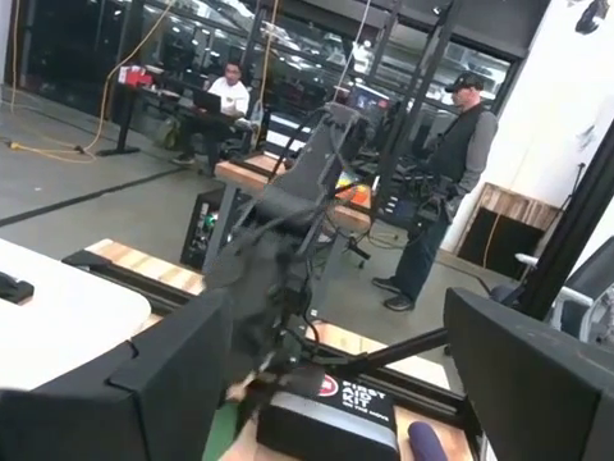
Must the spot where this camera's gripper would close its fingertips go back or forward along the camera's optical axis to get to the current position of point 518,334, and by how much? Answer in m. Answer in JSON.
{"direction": "back", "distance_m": 0.033}

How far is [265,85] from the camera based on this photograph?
4682mm

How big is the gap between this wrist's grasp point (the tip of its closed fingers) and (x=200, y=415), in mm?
45

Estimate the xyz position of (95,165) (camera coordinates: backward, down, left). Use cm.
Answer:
(-421.9, -65.9, 216.4)

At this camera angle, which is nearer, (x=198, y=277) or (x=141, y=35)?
(x=198, y=277)

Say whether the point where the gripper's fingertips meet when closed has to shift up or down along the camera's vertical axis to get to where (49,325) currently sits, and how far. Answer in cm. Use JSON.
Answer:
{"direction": "down", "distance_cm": 6.1}

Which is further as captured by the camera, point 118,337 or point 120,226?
point 120,226

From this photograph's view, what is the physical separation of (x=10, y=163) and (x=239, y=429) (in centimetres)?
403.2

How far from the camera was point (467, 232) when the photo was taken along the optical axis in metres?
4.952

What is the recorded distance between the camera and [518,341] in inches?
2.96

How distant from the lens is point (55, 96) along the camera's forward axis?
197.11 inches

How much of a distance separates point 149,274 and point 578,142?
4889 millimetres

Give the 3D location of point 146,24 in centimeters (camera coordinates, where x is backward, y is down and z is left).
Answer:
(-467.4, -232.3, 181.6)

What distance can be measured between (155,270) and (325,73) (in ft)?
13.793

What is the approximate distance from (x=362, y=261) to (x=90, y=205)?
8.128ft

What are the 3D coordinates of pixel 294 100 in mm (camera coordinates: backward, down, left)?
(-4698, -1467, 137)

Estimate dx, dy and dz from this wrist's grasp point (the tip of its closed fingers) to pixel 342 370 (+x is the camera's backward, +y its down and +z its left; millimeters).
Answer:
(-597, 220, -50)

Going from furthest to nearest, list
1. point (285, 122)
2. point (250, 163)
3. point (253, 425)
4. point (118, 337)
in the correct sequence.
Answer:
point (285, 122), point (250, 163), point (253, 425), point (118, 337)

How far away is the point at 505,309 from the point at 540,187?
517.8 cm

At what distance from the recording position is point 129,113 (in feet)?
15.916

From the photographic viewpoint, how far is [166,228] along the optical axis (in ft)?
11.209

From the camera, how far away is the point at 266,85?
469.0cm

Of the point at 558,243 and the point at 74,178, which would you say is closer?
the point at 558,243

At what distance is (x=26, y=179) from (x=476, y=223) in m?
4.585

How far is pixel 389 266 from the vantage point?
430.9 centimetres

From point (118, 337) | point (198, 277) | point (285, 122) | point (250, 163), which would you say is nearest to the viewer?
point (118, 337)

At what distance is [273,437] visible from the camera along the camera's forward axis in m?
0.509
